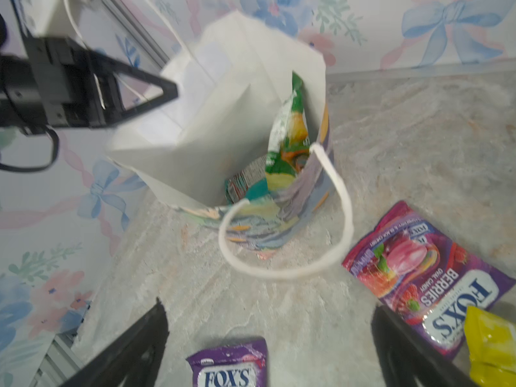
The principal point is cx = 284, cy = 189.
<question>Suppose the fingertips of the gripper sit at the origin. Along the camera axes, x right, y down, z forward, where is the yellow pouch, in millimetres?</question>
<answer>[247, 104, 125]</answer>
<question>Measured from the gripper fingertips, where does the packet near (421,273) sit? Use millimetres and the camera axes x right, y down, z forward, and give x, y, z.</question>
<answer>[197, 46, 186]</answer>
